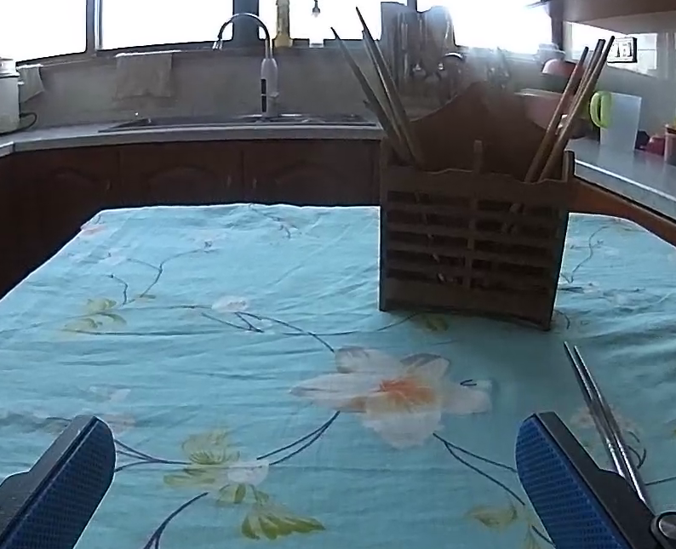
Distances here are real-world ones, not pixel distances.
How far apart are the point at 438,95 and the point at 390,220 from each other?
4.758 feet

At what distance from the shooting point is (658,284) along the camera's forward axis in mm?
481

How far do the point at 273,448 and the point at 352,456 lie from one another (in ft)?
0.131

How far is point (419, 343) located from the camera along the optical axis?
0.369 m

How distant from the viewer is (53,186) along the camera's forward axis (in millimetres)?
1358

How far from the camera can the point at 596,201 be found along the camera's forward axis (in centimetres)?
89.3

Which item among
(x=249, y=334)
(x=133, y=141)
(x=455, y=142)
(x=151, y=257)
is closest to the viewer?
(x=249, y=334)

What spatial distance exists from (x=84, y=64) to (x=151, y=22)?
0.336m

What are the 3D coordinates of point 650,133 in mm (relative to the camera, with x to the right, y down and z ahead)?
(997, -443, 1414)

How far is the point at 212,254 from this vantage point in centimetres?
53.2

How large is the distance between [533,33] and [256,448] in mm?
2201

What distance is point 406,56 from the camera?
64.39 inches

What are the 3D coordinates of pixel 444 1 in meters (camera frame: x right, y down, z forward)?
(0.447, -1.110, 1.913)

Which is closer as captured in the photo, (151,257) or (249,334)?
(249,334)

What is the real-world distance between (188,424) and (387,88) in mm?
272

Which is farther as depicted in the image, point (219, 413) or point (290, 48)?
point (290, 48)

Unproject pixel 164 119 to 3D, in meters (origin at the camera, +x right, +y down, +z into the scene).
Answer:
(-0.624, -0.563, 1.780)

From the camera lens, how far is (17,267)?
1.387 metres

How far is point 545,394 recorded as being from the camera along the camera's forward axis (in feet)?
0.998

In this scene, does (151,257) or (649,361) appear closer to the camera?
(649,361)

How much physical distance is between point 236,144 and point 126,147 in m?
0.311

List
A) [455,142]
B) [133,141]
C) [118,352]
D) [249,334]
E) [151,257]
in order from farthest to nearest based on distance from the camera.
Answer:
1. [133,141]
2. [151,257]
3. [455,142]
4. [249,334]
5. [118,352]

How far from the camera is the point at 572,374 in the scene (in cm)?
32.8
